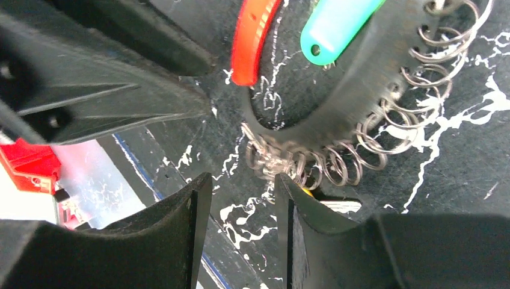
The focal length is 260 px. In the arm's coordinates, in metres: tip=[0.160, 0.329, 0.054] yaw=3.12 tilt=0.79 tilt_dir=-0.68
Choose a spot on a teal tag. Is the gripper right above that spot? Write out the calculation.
Teal tag: pixel (338, 17)
Where the gripper would land: (278, 155)
Error right in the image ≈ 0.035 m
Error up in the image ≈ 0.083 m
Image right, in the arm's axes = (cos(yaw), sin(yaw)) = (cos(3.12), sin(3.12)) = (-1.000, 0.022)
Image up, in the arm's axes = (-sin(yaw), cos(yaw)) = (-0.022, -1.000)
Move = error right · image right + error up · image up = 0.035 · (-1.000, 0.022) + 0.083 · (-0.022, -1.000) = (-0.037, -0.082) m
Goal = tip + move = (0.160, 0.329) + (-0.037, -0.082) = (0.123, 0.247) m
Distance to move = √((-0.037)² + (-0.082)²) = 0.090 m
Lined up (within 0.02 m)? 0.090 ≥ 0.02, so no
